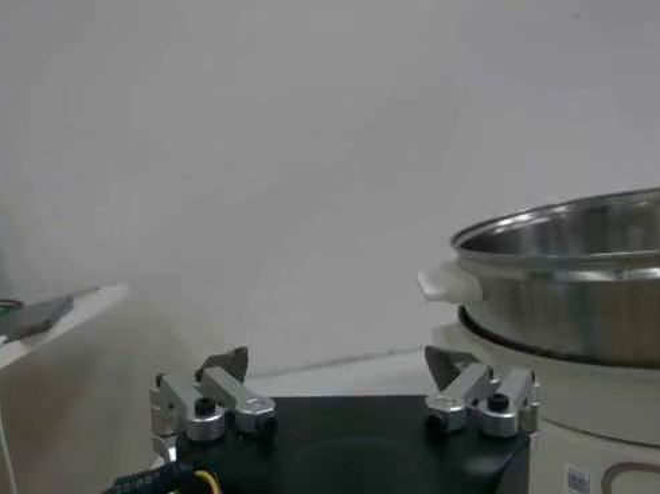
viewer distance to the spot at <629, 27> (cm):
65
the spot at <102, 116> camera range (cm):
71
camera depth of the spot at <307, 106> (cm):
69
